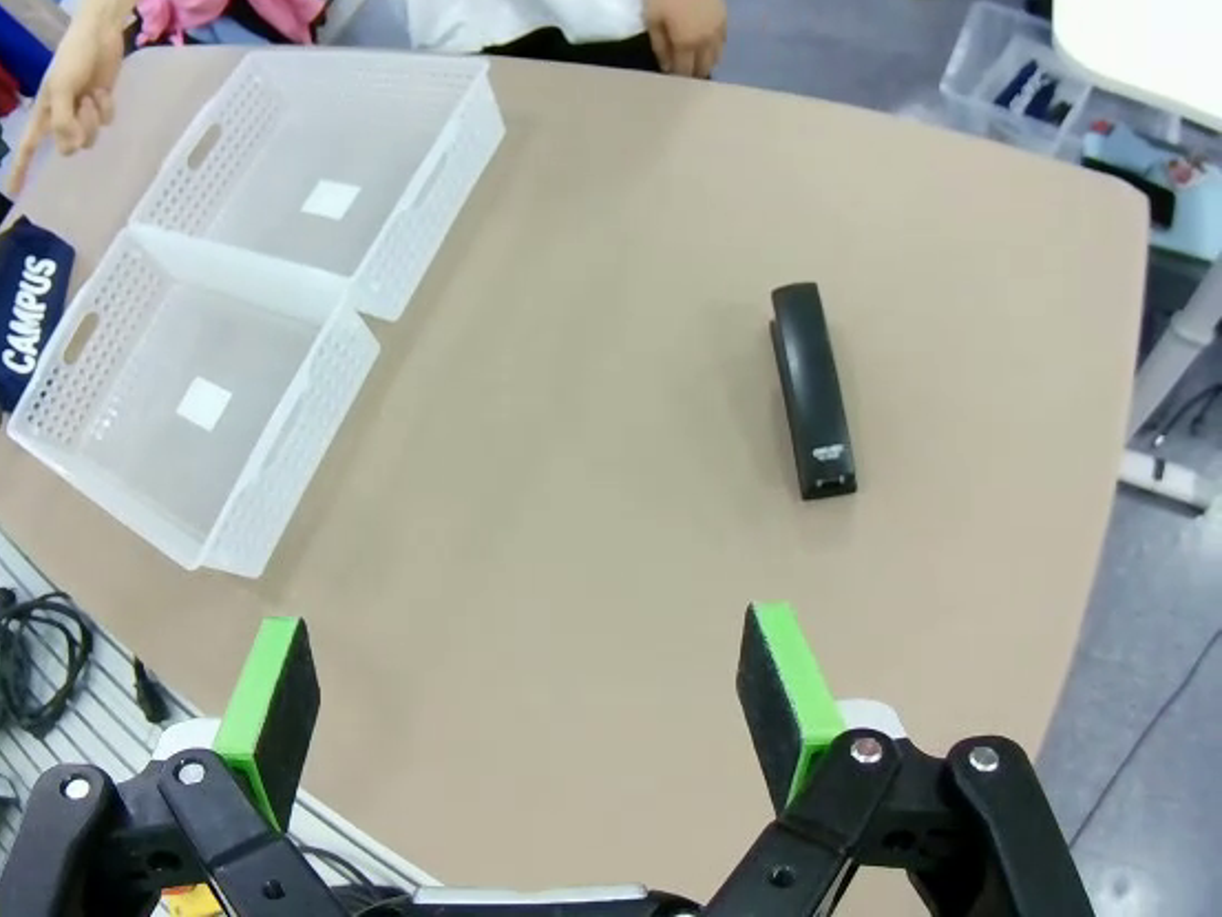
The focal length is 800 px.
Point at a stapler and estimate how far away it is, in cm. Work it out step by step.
Position in the image: (816, 394)
Edge pixels: (791, 284), (831, 496)
Size in pixels = √((831 - 791)² + (496 - 284)²) = 216 px
Real size ≈ 12.2 cm
Distance = focal length × real size / size in pixels = 800 × 12.2 / 216 = 45.2 cm
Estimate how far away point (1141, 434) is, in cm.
117.7
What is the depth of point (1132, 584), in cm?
107.0
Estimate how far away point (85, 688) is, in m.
0.72
